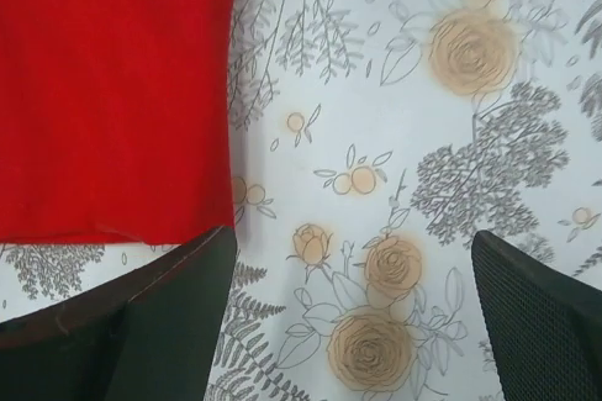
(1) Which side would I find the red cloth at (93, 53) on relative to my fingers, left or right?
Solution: For alignment with the red cloth at (93, 53), the direction of travel is left.
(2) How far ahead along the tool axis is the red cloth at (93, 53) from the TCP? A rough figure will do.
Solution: Ignoring sideways offset, the red cloth at (93, 53) is ahead of the fingertips along the approach axis by 0.10 m.
